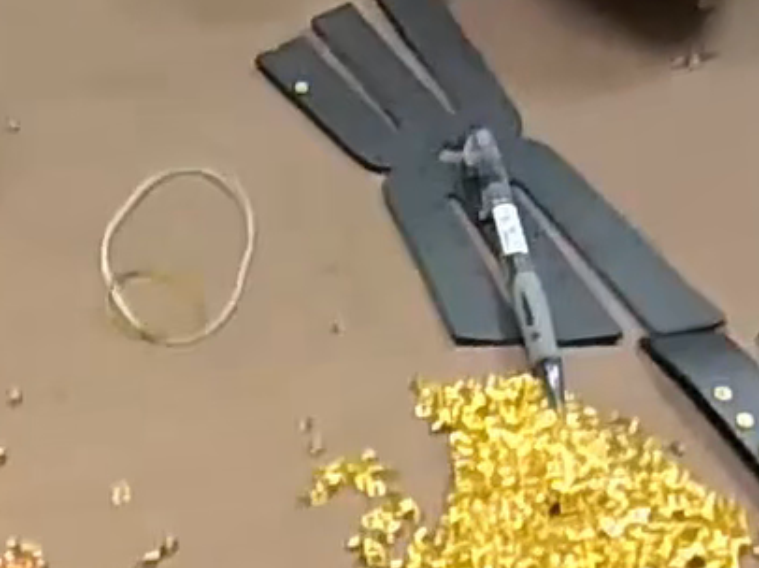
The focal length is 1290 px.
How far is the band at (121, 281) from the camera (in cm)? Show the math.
Opposite edges: (177, 166), (177, 346)
True size ~ 6.7 cm
Apparent size = 346 - 166 = 180 px
Distance = focal length * true size / apparent size = 1290 * 6.7 / 180 = 48.0 cm
